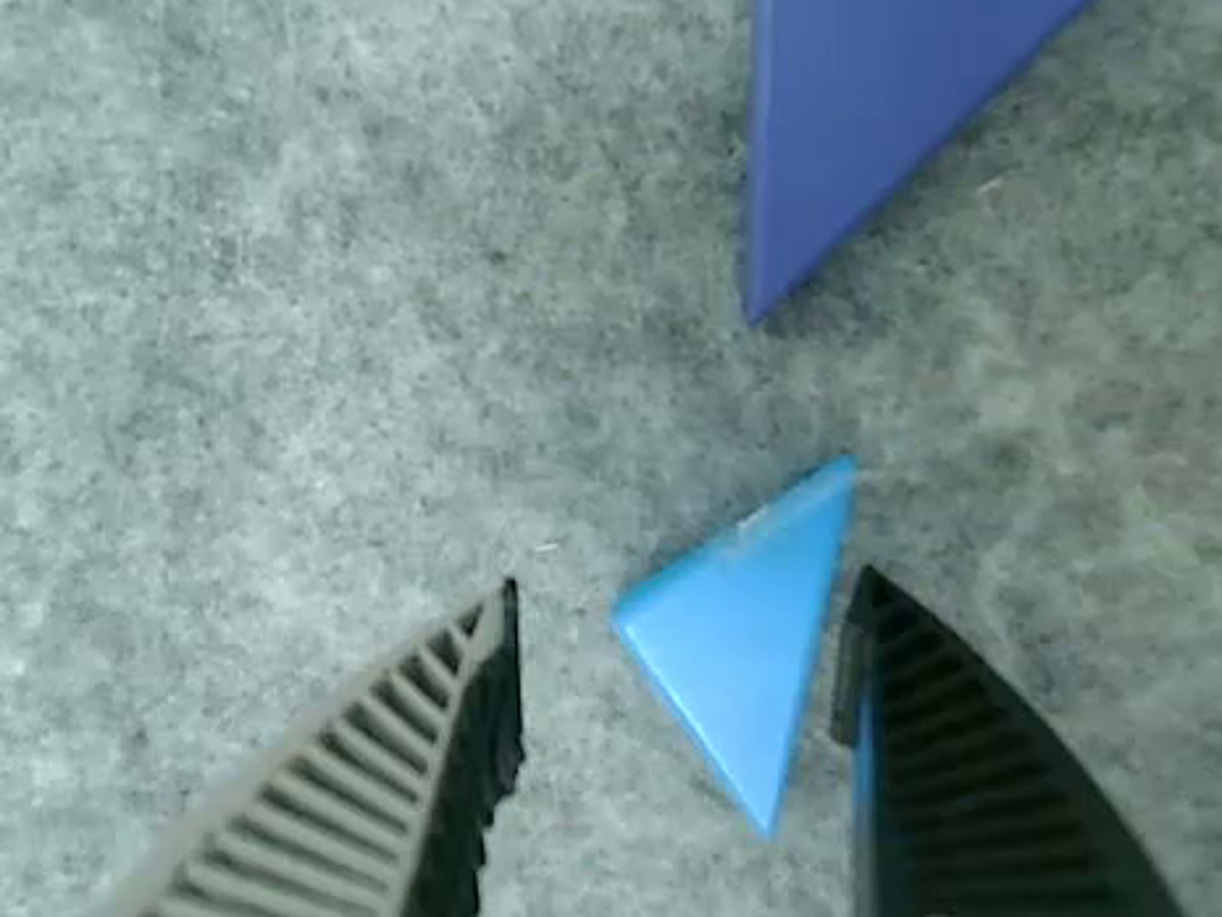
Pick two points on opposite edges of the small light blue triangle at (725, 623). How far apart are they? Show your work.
True size ≈ 2.4 cm
Edges: (622, 598), (818, 647)
Size in pixels = √((818 - 622)² + (647 - 598)²) = 202 px
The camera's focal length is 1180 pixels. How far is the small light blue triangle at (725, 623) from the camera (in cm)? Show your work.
Distance from the camera = focal length × true size / size in pixels = 1180 × 2.4 / 202 = 14.0 cm
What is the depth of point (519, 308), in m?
0.14
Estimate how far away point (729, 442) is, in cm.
14.5
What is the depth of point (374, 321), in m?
0.14
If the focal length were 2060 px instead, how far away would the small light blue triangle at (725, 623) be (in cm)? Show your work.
Distance from the camera = focal length × true size / size in pixels = 2060 × 2.4 / 202 = 24.5 cm
